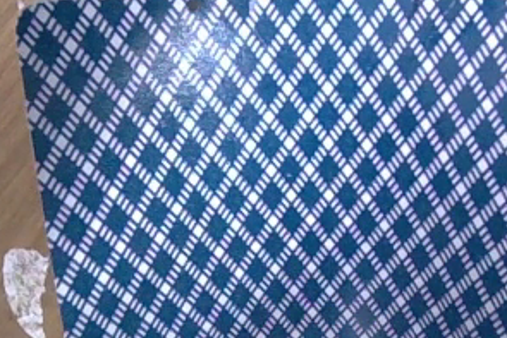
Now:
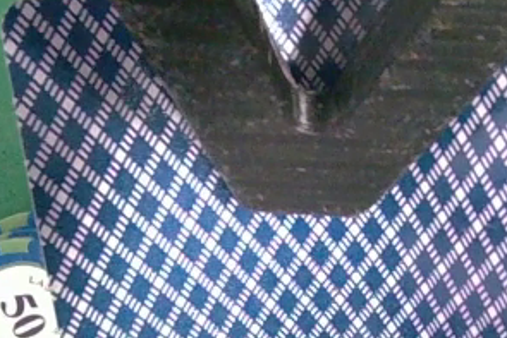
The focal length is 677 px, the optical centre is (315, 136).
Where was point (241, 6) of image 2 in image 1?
moved
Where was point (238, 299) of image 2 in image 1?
moved
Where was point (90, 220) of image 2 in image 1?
moved
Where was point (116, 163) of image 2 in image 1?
moved
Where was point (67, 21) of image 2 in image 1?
moved
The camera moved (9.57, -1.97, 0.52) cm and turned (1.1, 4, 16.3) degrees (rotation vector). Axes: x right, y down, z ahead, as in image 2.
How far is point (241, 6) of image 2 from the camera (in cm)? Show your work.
Same point in image 1: it moved, so can't triangulate
Depth ≈ 5.1 cm
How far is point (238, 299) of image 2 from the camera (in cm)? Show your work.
Same point in image 1: it moved, so can't triangulate
Depth ≈ 7.0 cm
